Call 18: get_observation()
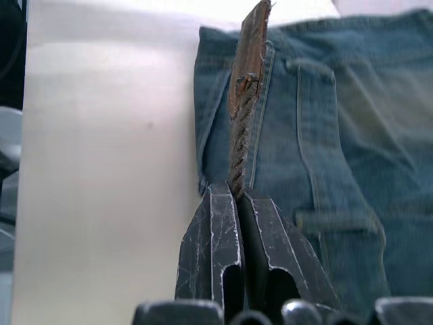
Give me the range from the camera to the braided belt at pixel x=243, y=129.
Somewhere near 8.6 centimetres.
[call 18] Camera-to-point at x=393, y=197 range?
About 22.1 centimetres.
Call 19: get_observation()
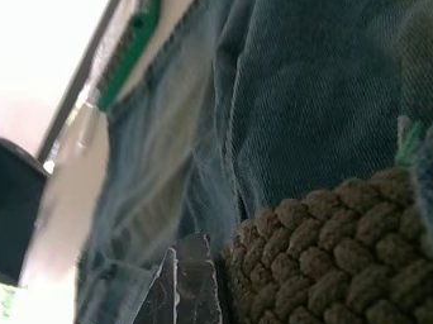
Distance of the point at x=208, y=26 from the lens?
About 36.1 centimetres.
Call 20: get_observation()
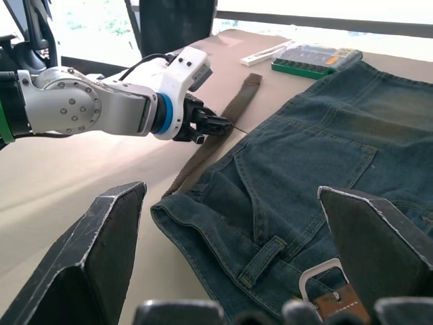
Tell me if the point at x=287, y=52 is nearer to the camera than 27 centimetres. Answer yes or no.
No.
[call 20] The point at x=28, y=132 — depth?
24.8 centimetres from the camera.
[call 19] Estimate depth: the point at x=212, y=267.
It's 7.6 centimetres away.
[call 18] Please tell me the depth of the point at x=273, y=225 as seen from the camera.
Approximately 6.8 centimetres.
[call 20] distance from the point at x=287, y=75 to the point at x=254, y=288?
~44.5 centimetres
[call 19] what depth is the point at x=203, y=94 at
Roughly 30.0 centimetres.
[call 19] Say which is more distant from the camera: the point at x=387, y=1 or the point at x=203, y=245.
the point at x=387, y=1
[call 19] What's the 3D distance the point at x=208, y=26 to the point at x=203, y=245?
Roughly 29.8 centimetres.
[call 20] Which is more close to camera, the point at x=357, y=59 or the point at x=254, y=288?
The point at x=254, y=288 is in front.
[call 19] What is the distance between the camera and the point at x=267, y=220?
The point at x=267, y=220 sits about 7.7 centimetres away.
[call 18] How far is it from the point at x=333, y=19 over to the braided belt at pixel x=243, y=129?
It's about 33.3 centimetres.
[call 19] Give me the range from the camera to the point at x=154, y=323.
About 6.8 centimetres from the camera.
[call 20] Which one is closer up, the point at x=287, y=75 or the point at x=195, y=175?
Pretty sure it's the point at x=195, y=175.
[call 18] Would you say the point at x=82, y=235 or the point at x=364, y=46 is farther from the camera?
The point at x=364, y=46 sits farther back.
